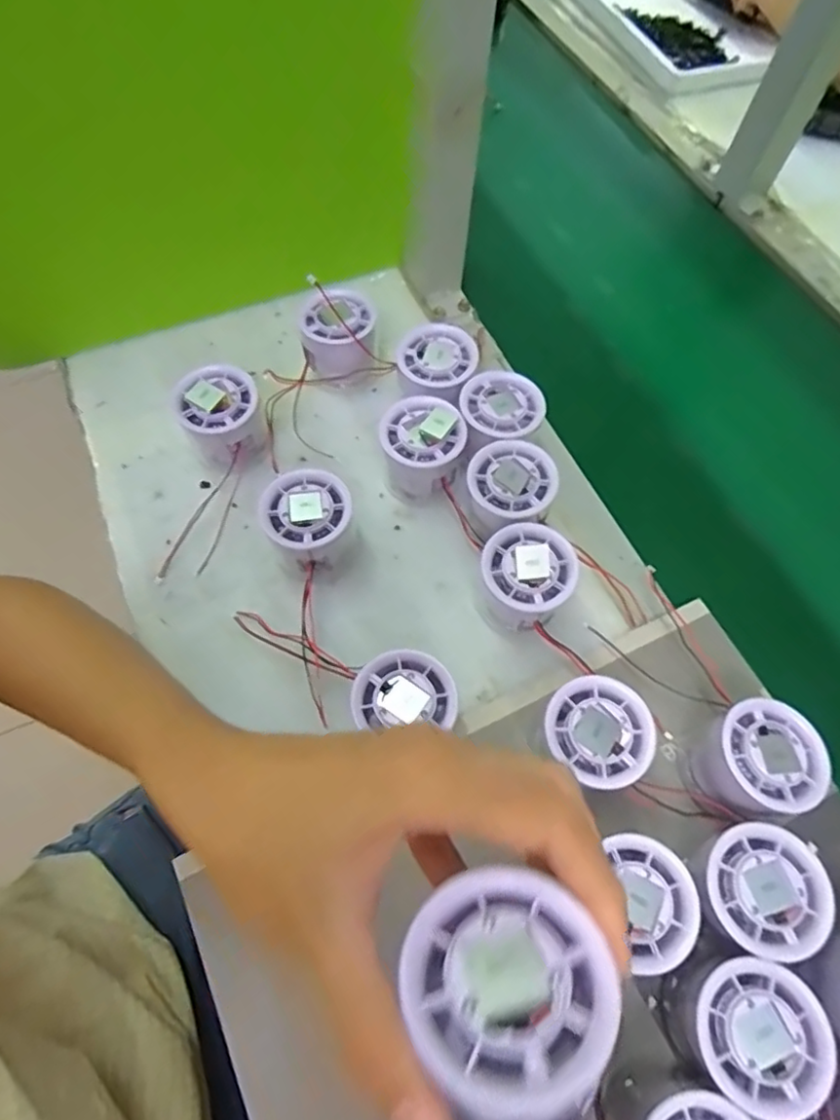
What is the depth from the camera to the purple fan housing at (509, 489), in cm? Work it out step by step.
Opposite edges: (487, 445), (487, 539)
Actual span across the view ≈ 6.4 cm
Apparent span = 539 − 445 = 94 px
Focal length ≈ 620 px
Depth = focal length × actual span ÷ apparent span = 620 × 6.4 ÷ 94 = 42.2 cm
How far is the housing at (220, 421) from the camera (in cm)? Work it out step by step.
Opposite edges: (219, 364), (220, 465)
Actual span across the view ≈ 7.1 cm
Apparent span = √((220 − 219)² + (465 − 364)²) = 101 px
Depth = focal length × actual span ÷ apparent span = 620 × 7.1 ÷ 101 = 43.6 cm
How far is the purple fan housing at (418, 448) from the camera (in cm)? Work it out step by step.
Opposite edges: (422, 395), (422, 499)
Actual span across the view ≈ 7.3 cm
Apparent span = 499 − 395 = 104 px
Depth = focal length × actual span ÷ apparent span = 620 × 7.3 ÷ 104 = 43.5 cm
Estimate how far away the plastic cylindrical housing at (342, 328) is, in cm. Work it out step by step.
Opposite edges: (337, 288), (337, 379)
Actual span across the view ≈ 7.0 cm
Apparent span = 379 − 288 = 91 px
Depth = focal length × actual span ÷ apparent span = 620 × 7.0 ÷ 91 = 47.7 cm
